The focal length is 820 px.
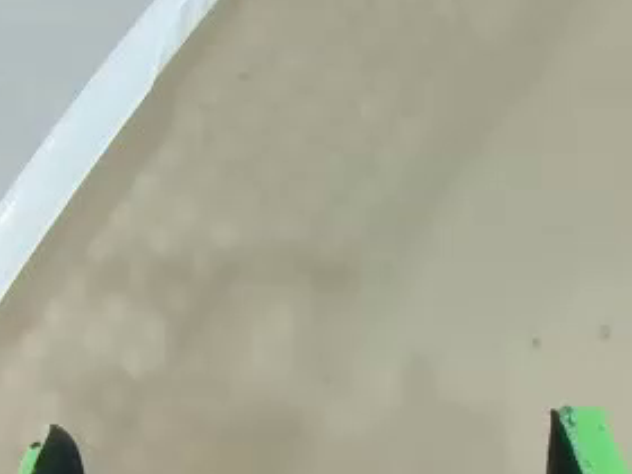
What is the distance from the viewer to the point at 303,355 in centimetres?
24.8

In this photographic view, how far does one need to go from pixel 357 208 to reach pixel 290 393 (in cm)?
6.1

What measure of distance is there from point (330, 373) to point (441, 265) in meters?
0.049

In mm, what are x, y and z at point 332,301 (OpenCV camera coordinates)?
(5, 20, 252)

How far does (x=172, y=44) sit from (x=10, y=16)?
0.059 meters

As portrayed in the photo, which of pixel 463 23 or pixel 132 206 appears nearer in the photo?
pixel 132 206

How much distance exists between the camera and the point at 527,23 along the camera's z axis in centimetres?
27.2

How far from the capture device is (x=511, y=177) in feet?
0.866

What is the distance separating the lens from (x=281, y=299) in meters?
0.249

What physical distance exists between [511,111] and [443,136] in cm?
2.6

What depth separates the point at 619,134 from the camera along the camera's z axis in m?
0.272

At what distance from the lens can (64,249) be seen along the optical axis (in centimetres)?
24.2

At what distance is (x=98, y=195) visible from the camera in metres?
0.245

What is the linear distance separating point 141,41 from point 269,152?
0.082 metres

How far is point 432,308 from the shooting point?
25.5 centimetres

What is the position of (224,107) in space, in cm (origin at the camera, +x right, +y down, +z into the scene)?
(-2.9, -4.1, 25.4)

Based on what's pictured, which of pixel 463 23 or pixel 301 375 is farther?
pixel 463 23

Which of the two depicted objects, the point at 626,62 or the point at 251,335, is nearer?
the point at 251,335

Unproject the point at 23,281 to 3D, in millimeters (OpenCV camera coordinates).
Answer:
(-89, 13, 239)

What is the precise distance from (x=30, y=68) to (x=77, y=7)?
0.025 metres

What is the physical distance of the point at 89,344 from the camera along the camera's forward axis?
0.788 feet
